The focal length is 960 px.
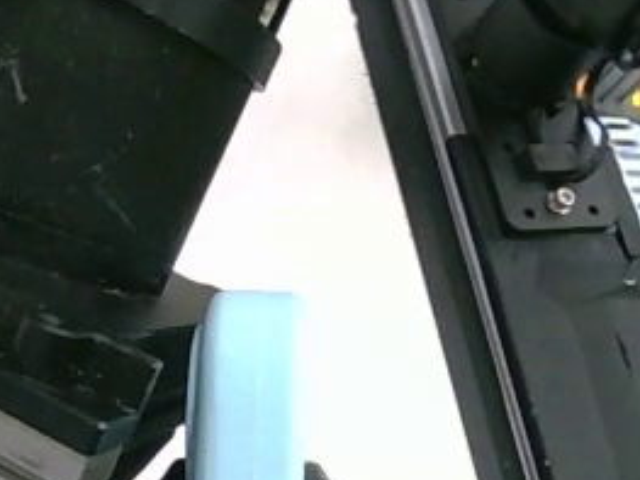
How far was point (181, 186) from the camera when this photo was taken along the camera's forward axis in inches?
4.89

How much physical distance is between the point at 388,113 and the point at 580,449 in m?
0.20

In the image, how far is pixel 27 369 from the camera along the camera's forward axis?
0.09m

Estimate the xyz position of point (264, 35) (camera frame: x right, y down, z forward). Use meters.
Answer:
(-0.007, -0.025, 0.124)

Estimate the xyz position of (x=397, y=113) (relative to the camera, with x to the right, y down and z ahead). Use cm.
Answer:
(4.1, -6.6, 53.1)

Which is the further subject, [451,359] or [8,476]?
[451,359]

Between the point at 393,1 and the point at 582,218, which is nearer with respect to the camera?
the point at 582,218

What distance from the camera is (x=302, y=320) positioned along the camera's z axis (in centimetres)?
11.1

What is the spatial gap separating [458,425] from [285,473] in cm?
36.0

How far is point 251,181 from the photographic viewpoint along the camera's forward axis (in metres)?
0.47

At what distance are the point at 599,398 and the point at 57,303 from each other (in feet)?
1.35

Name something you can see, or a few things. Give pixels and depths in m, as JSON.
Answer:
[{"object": "phone", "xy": [237, 408], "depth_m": 0.103}]

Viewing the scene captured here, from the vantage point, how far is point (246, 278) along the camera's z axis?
1.470 ft

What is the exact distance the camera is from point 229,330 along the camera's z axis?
10.8cm

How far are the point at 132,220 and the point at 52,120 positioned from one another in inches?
0.63

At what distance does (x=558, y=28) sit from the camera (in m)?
0.49

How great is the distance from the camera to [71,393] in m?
0.09

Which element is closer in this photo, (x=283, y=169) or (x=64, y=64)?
(x=64, y=64)
